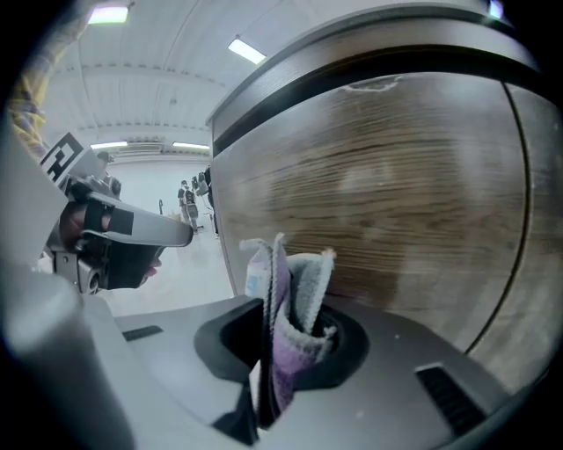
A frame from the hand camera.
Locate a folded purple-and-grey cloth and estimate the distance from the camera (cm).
(295,290), 8.5 cm

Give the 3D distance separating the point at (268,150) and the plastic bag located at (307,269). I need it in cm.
Plastic bag not visible.

